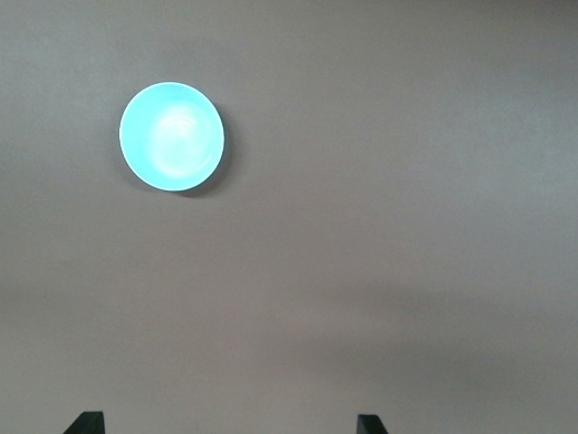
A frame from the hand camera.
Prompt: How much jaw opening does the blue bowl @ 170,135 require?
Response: 12.0 centimetres

